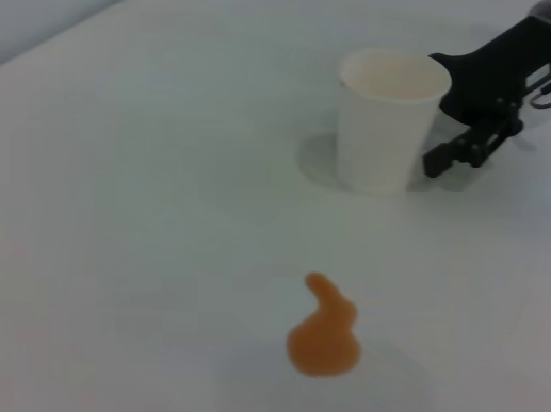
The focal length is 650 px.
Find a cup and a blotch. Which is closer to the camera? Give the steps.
Cup: pixel (390, 120), depth ≈ 40.0 cm
Blotch: pixel (324, 331), depth ≈ 35.3 cm
Depths: 35.3 < 40.0
Closer: blotch
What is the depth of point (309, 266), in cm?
39.2
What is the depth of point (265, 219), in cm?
42.5
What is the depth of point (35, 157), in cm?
47.2
